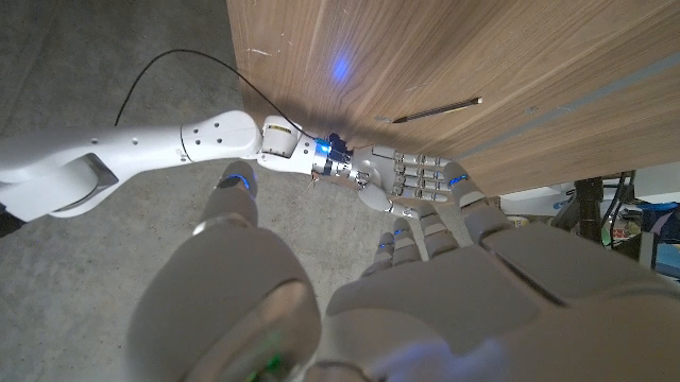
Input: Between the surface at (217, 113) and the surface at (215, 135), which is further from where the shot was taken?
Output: surface at (217, 113)
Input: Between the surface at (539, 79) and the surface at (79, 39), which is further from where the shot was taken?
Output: surface at (79, 39)
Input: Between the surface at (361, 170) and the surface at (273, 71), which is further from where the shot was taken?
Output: surface at (361, 170)
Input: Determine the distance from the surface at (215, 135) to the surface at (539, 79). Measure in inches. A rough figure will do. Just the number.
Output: 18
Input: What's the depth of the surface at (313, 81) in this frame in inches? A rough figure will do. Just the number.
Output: 15
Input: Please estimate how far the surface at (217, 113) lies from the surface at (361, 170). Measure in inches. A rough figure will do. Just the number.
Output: 26
